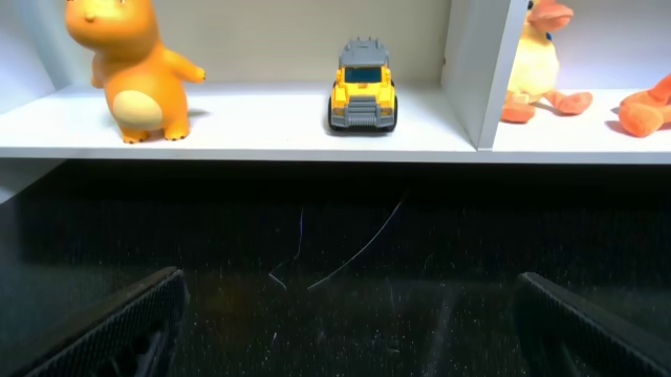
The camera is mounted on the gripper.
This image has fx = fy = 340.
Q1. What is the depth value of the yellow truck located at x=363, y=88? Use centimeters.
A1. About 30.0 cm

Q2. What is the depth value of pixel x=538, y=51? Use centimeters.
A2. About 33.1 cm

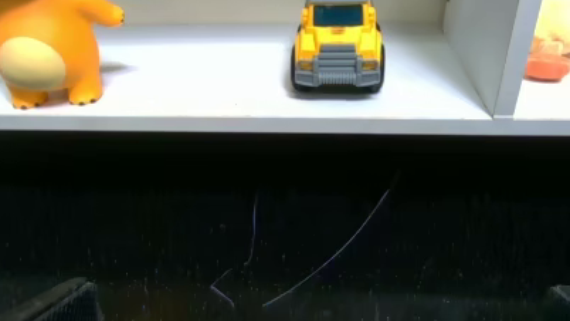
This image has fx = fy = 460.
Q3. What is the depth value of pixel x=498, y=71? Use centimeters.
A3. About 28.3 cm

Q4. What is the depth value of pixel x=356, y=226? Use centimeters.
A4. About 34.9 cm

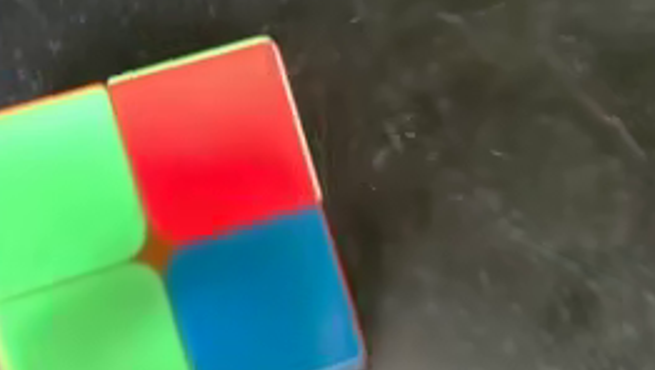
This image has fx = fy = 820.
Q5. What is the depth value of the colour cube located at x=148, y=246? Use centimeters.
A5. About 12.3 cm

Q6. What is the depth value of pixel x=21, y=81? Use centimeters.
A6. About 16.0 cm

